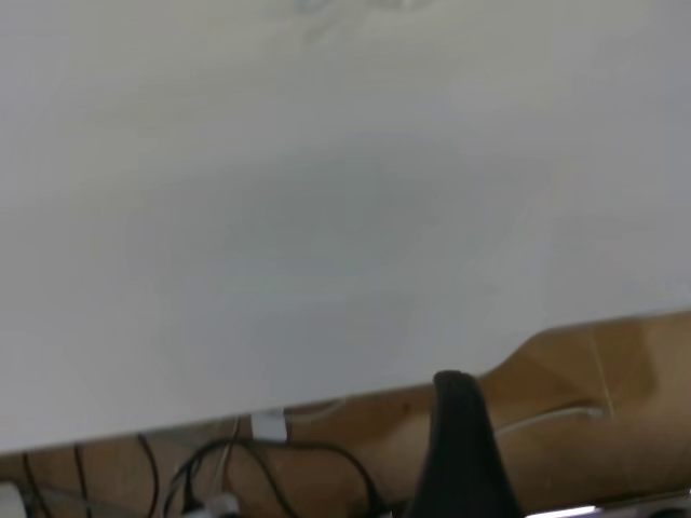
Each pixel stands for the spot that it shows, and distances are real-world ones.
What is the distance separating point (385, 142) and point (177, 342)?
21.1cm

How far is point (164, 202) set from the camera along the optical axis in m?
0.493

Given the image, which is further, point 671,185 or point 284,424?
point 284,424

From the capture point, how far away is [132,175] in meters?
0.500

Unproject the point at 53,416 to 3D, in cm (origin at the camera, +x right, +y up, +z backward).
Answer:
(-20.5, -10.2, -45.7)

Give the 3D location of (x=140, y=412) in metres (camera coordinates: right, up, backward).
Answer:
(-0.145, -0.100, -0.455)

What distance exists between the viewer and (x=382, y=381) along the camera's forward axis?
17.80 inches

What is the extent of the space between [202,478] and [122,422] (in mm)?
842

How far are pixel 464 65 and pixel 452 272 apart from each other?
6.49 inches

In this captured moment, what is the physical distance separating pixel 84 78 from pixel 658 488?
1126 mm

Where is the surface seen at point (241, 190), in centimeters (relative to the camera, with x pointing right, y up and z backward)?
(-8.3, 5.7, -49.3)

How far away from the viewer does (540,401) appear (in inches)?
47.75

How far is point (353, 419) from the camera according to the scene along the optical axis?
4.061 feet

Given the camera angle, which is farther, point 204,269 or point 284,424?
point 284,424

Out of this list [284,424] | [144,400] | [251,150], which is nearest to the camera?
[144,400]

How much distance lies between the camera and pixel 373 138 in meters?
0.498

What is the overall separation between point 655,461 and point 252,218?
100.3 cm

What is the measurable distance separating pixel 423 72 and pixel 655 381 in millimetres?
935

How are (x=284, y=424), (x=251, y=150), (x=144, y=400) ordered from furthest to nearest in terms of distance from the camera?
(x=284, y=424)
(x=251, y=150)
(x=144, y=400)

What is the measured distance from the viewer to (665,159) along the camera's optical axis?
0.482 m

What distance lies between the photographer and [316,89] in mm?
511

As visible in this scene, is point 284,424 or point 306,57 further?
point 284,424

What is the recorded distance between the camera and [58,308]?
477 millimetres
